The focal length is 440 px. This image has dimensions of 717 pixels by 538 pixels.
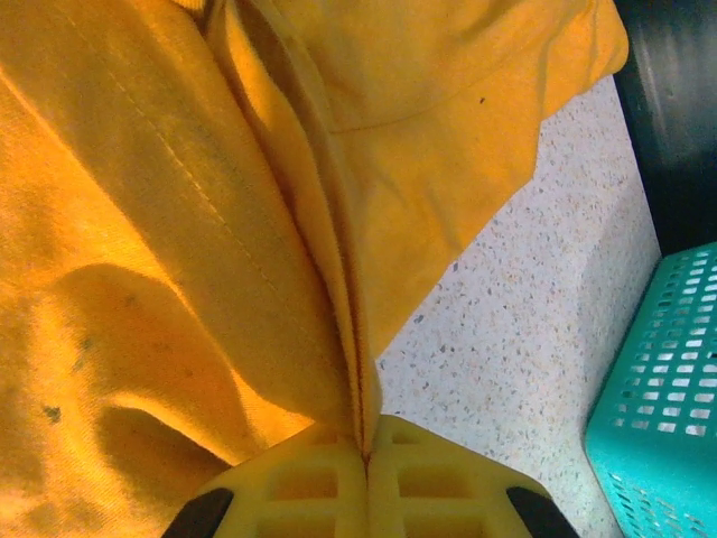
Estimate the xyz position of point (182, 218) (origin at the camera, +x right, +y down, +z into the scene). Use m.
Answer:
(-0.038, -0.012, 0.092)

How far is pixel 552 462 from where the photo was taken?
0.822ft

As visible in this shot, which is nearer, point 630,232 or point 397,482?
point 397,482

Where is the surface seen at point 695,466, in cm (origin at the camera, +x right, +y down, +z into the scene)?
(16.2, 9.4, 21.0)

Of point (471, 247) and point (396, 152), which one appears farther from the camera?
point (471, 247)

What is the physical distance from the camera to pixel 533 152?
0.697 feet

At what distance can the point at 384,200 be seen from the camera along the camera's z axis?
0.155m

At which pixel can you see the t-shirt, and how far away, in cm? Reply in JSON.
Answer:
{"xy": [147, 225], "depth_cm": 9.2}

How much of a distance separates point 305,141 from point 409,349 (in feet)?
0.327

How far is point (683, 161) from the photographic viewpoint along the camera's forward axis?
339mm

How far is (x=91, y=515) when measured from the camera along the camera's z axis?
0.315 ft

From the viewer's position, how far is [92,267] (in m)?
0.098

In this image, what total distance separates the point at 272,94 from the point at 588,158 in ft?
0.798

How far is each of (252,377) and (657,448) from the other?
0.769ft

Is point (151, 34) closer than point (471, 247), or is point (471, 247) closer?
point (151, 34)

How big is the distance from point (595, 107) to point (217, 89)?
27.2 centimetres

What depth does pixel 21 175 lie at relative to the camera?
0.295 feet

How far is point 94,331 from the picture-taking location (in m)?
0.098
